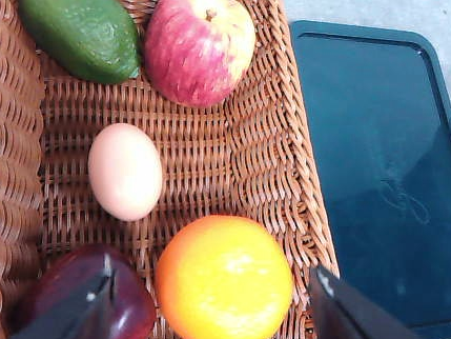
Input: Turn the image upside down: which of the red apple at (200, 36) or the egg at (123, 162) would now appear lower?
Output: The red apple
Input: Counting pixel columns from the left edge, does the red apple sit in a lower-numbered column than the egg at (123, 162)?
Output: No
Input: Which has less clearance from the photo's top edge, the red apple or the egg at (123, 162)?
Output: The red apple
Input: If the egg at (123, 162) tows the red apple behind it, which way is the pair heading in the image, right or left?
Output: Left
